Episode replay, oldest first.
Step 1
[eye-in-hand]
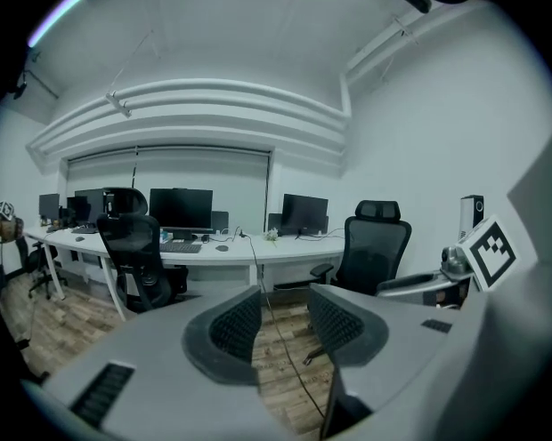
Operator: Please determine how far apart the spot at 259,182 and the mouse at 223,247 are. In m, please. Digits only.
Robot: 1.00
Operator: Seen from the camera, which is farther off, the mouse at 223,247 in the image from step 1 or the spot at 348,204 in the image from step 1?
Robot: spot at 348,204 in the image from step 1
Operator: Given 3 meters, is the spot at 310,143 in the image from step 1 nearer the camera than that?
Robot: yes
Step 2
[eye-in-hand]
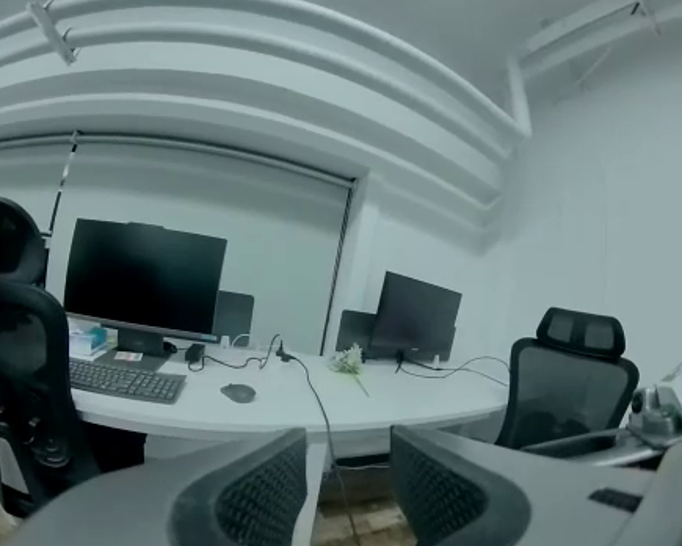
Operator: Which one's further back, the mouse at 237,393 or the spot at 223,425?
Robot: mouse at 237,393
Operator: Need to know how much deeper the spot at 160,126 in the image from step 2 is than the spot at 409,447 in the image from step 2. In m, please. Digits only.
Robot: 0.92
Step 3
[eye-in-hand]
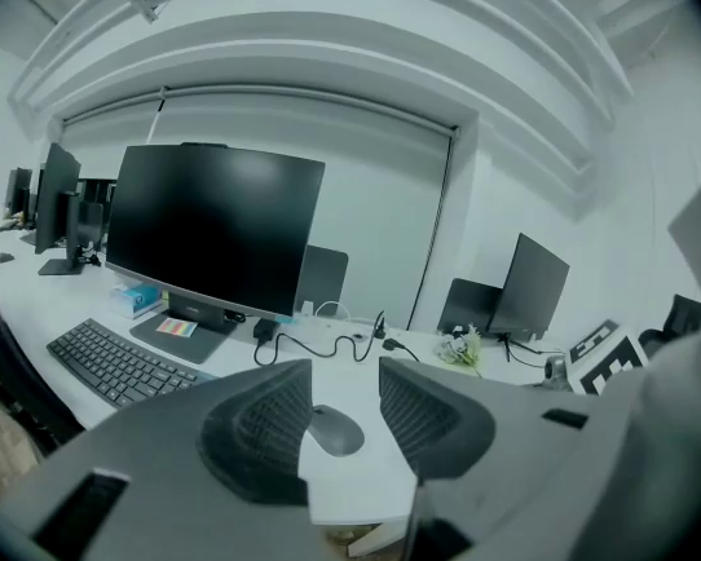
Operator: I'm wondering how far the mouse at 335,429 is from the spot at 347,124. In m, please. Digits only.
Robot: 1.11
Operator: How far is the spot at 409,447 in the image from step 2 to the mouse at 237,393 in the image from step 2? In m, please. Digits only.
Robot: 0.60
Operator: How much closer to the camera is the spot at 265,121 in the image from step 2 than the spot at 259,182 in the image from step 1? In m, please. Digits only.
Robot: 0.54
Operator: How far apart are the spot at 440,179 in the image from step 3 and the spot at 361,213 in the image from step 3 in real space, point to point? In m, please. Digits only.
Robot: 0.46
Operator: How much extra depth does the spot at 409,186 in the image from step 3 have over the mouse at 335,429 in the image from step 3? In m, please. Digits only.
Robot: 0.62
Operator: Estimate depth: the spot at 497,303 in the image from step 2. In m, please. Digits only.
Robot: 1.42
